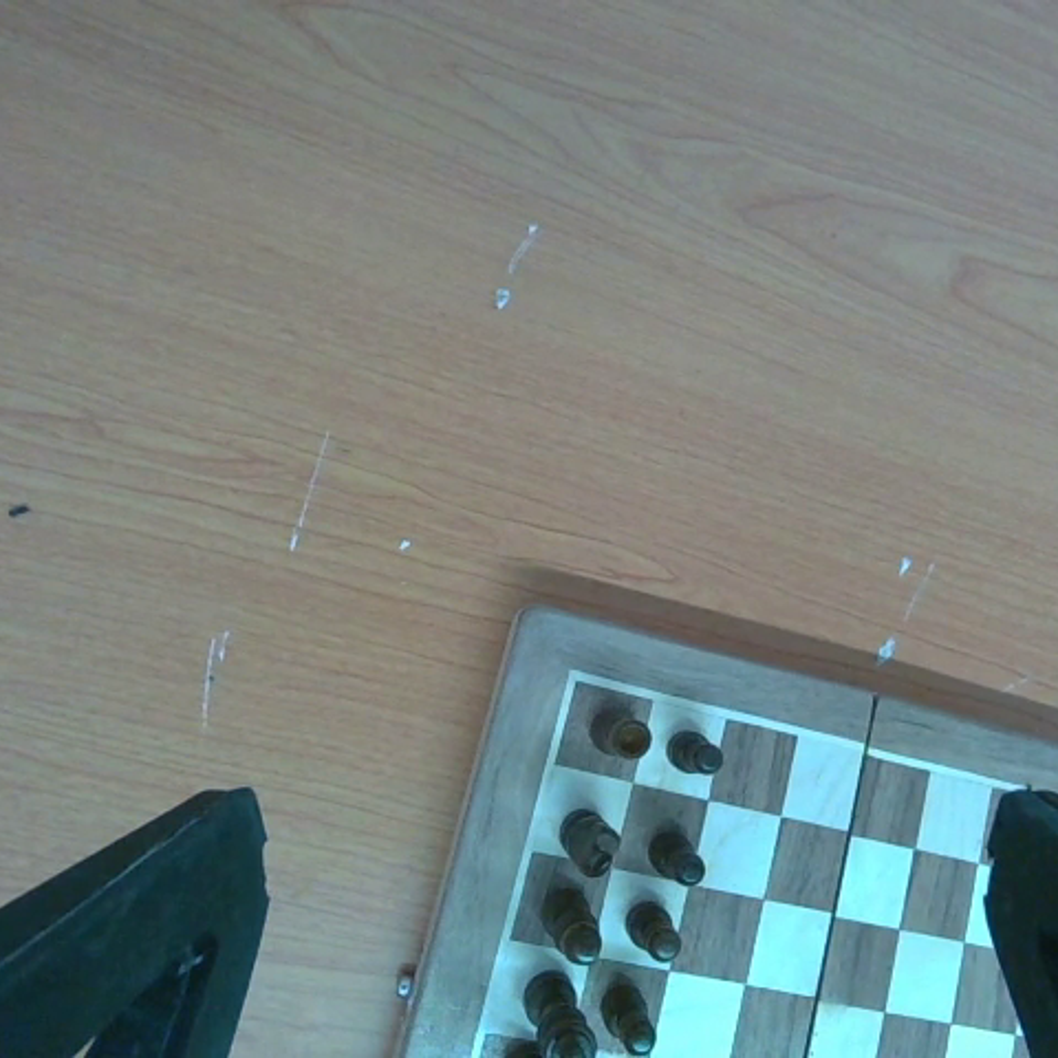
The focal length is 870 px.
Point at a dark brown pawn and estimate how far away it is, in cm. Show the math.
Pixel: (653, 931)
Edge pixels: (632, 908), (677, 953)
Size in the image = √((677 - 632)² + (953 - 908)²) = 64 px
Real size ≈ 2.2 cm
Distance = focal length × real size / size in the image = 870 × 2.2 / 64 = 29.9 cm
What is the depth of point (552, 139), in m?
0.362
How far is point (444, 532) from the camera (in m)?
0.332
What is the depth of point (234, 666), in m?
0.309
